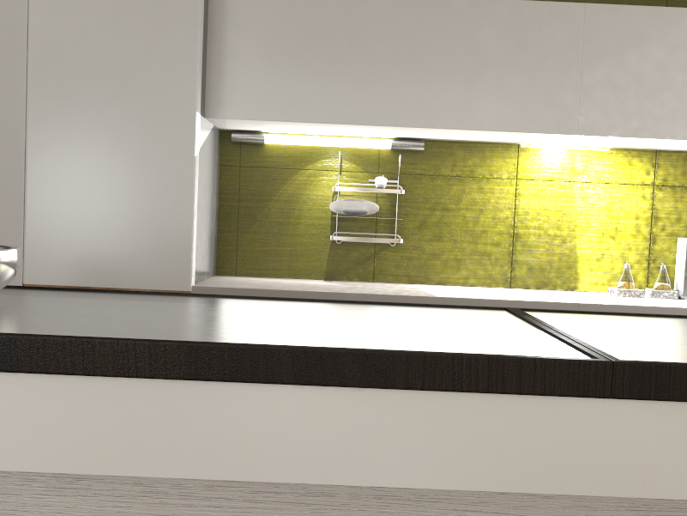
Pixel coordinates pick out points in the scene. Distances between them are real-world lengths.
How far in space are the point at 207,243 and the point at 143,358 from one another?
1.65 m

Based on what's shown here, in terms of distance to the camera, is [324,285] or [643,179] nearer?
[324,285]

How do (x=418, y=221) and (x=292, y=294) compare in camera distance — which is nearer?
(x=292, y=294)

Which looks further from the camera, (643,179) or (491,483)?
(643,179)

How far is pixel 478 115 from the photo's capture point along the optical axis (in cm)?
252

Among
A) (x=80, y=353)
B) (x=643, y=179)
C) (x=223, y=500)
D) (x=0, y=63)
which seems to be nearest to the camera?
(x=80, y=353)

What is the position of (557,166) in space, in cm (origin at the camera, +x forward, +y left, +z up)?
(286, -81, 34)

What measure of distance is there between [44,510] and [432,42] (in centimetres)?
185

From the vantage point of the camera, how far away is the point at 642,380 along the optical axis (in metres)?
1.07

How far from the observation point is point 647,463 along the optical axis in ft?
3.53

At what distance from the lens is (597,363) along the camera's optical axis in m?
1.07

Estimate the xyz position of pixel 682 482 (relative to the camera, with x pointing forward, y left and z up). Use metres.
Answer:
(1.08, -0.48, -0.32)

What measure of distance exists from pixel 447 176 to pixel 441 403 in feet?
6.19

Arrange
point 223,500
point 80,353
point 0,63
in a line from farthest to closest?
point 0,63
point 223,500
point 80,353

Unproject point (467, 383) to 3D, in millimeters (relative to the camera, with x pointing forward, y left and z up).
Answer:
(1067, -175, -176)

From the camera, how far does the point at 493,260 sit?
288 centimetres

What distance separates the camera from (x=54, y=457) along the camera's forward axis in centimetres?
108

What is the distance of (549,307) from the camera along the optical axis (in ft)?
7.96

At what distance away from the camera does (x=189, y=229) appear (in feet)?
7.90

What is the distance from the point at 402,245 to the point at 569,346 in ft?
5.51

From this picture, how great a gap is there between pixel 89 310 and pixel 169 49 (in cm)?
124

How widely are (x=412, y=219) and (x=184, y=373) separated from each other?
190 centimetres

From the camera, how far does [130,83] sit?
239cm
